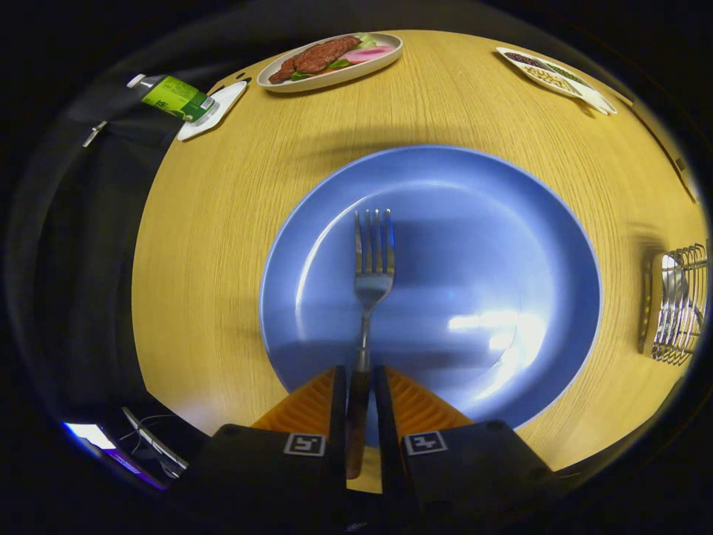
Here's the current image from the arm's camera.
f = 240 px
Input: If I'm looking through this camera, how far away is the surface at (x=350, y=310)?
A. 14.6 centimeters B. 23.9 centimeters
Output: A
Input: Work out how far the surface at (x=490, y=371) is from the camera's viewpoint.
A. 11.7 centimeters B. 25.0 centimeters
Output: A
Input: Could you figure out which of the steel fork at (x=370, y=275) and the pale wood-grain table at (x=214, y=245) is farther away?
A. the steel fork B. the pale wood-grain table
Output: B
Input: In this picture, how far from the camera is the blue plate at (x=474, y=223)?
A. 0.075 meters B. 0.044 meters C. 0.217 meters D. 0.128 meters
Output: D
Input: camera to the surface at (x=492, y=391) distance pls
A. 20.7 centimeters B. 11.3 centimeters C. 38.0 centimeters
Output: B
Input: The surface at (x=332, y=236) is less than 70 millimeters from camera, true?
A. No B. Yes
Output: A
